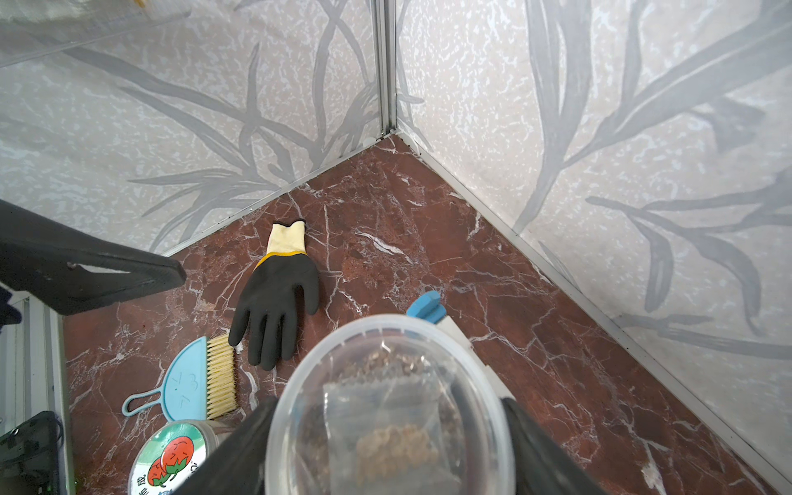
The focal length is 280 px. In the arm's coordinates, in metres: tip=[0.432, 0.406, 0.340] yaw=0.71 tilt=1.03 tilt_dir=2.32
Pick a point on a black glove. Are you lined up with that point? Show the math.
Black glove: pixel (287, 270)
Spot straight below the gripper: (389, 408)
Gap right in the image ≈ -0.189 m
Gap up in the image ≈ 0.213 m
Image right, in the arm's axes = (cos(yaw), sin(yaw)) = (cos(0.71), sin(0.71)) = (0.758, 0.652)
Image up, in the arm's axes = (-sin(yaw), cos(yaw)) = (-0.652, 0.758)
Move = gap right · image right + gap up · image up = -0.189 · (0.758, 0.652) + 0.213 · (-0.652, 0.758) = (-0.282, 0.038) m
Goal = tip + move = (0.432, 0.406) + (-0.282, 0.038) = (0.150, 0.444) m
Length of the move = √((-0.282)² + 0.038²) = 0.285 m
Lined up (within 0.02 m)? 0.285 ≥ 0.02, so no
